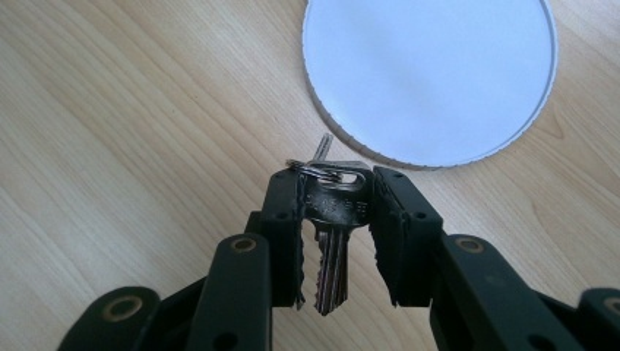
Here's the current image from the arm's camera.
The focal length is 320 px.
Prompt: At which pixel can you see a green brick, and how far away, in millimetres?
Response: I don't see a green brick.

Prompt: Where in the image do you see a key, and how far from the camera (in millimetres)?
Response: (334, 242), 96 millimeters

